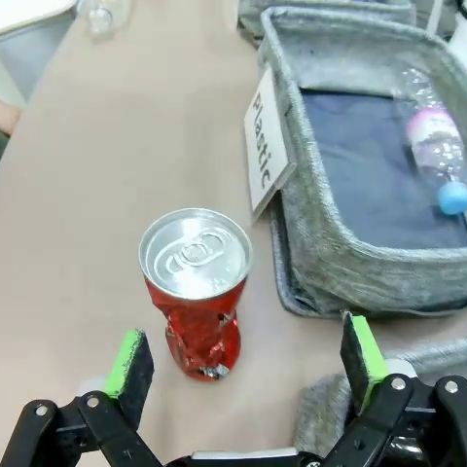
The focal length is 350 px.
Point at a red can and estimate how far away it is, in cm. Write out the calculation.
Location: (194, 291)
Edges: (148, 288), (239, 299)
Span in pixels = √((239 - 148)² + (299 - 288)²) = 92 px
Actual span ≈ 4.1 cm
Depth = focal length · actual span / span in pixels = 350 · 4.1 / 92 = 15.6 cm
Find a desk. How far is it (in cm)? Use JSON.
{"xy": [65, 243], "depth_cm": 31.5}
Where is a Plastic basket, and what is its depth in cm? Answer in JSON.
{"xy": [318, 272], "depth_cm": 20.8}
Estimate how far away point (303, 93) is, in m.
0.357
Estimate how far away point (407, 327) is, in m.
0.234
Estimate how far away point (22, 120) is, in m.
0.421
